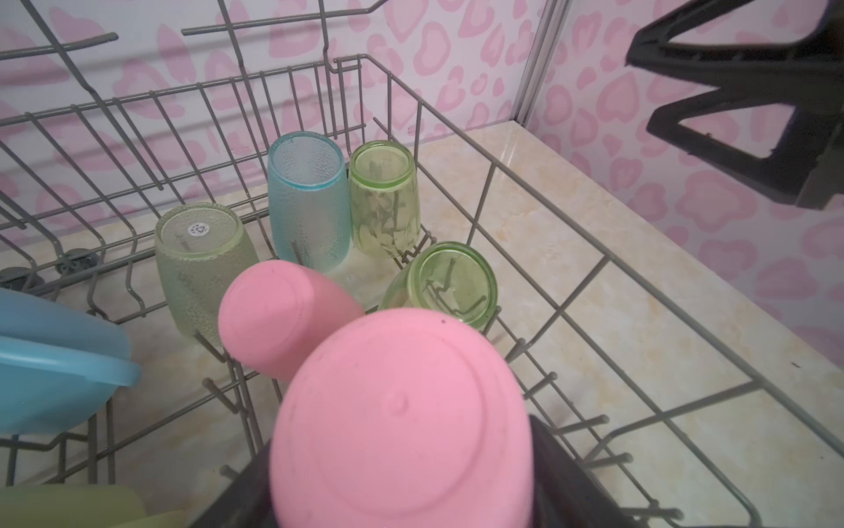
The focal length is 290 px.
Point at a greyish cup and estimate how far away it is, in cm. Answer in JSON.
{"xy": [201, 265], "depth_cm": 20.4}
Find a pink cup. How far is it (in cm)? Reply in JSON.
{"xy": [401, 420], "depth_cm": 6.7}
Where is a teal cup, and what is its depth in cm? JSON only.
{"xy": [306, 201], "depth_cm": 22.7}
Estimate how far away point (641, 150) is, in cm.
50.5
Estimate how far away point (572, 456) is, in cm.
26.6
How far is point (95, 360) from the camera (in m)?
0.191
